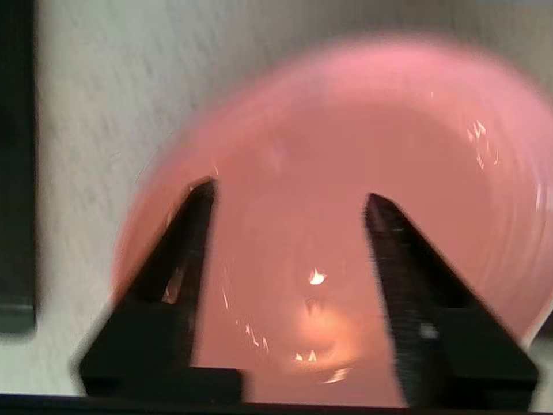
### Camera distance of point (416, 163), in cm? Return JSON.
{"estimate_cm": 17.8}

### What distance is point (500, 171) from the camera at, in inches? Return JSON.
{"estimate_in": 7.3}

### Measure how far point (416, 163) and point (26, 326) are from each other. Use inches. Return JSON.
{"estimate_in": 7.7}

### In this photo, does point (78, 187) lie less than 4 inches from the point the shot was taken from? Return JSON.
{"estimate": false}

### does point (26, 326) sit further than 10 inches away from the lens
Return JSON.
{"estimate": false}

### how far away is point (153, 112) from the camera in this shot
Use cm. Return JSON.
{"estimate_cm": 13.9}

